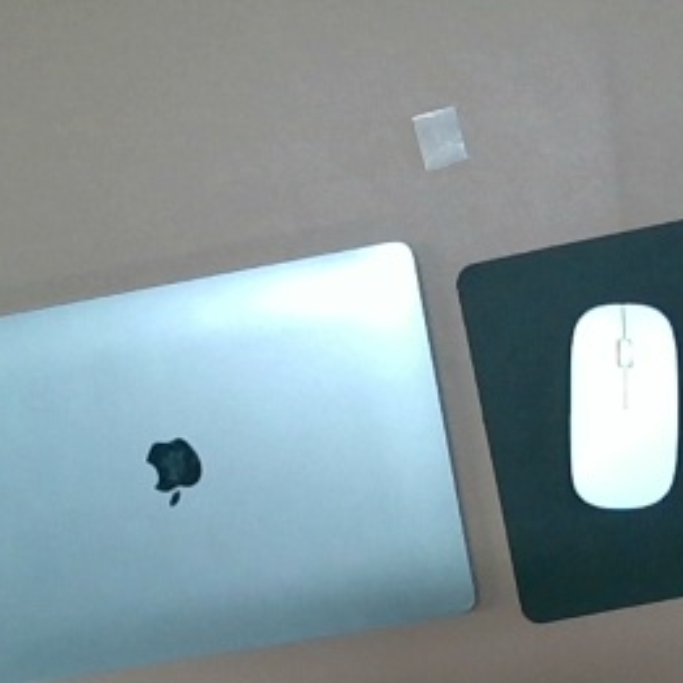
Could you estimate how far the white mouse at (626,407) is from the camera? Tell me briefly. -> Depth: 560 mm.
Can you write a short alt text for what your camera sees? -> A closed silver laptop lies beside a white mouse on a dark mat, with a small pale square piece of material nearby.
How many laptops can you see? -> There is one laptop in view.
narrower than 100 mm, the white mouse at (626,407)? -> yep
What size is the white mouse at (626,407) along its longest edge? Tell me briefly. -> Looks like 113 mm.
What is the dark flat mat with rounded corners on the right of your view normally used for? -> It is normally used as a smooth surface for moving a computer mouse on.
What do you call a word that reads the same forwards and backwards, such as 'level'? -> A palindrome
